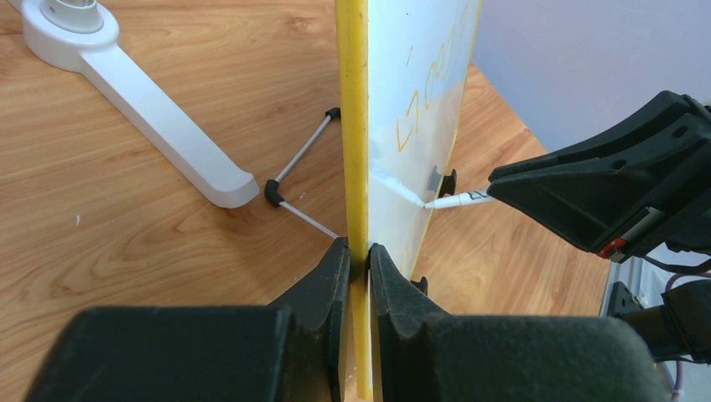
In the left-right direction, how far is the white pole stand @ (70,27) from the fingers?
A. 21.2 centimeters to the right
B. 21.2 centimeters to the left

B

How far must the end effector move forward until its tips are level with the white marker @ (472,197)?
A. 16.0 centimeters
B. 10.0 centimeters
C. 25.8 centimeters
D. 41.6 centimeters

B

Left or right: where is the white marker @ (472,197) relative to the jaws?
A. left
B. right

B

